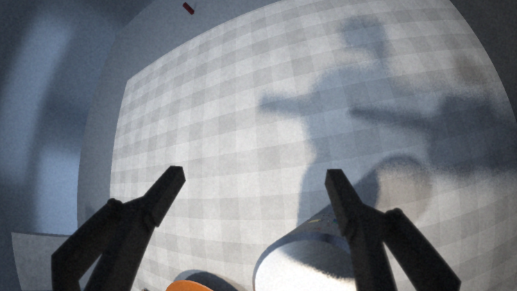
> Gripper fingertips — closer to the can or the surface at (419, 14)?
(A) the surface at (419, 14)
(B) the can
(B) the can
> Looking down the gripper's axis, how far ahead of the tips is the surface at (349, 144)?
(A) 4.0 inches
(B) 2.4 inches
(A) 4.0 inches
> What lateral correction lines the TCP up with the surface at (349, 144)?
(A) 3.8 inches left
(B) 3.8 inches right
(B) 3.8 inches right
> Along the gripper's forward direction, how far do the fingertips have left to the surface at (470, 208)?
0.2 inches
> Relative to the gripper, is the surface at (470, 208) on the left?
(A) Yes
(B) No
(B) No
> How far is the surface at (470, 208) displaced vertically from the end effector's aim, in the end effector frame?
(A) 2.4 inches up
(B) 2.4 inches down
(B) 2.4 inches down
